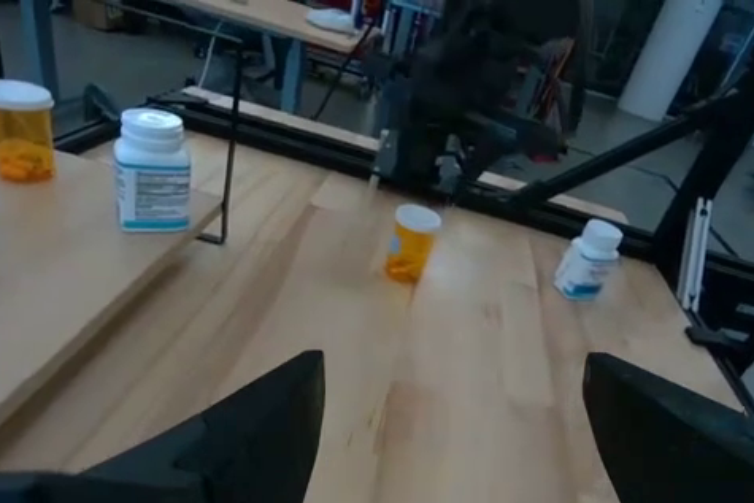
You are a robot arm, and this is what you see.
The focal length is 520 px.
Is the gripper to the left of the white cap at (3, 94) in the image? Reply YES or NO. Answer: NO
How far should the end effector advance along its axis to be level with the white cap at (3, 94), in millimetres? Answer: About 300 mm
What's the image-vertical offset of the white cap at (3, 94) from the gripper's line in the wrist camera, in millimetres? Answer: Up by 64 mm
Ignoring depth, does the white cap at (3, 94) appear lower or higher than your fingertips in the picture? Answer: Higher
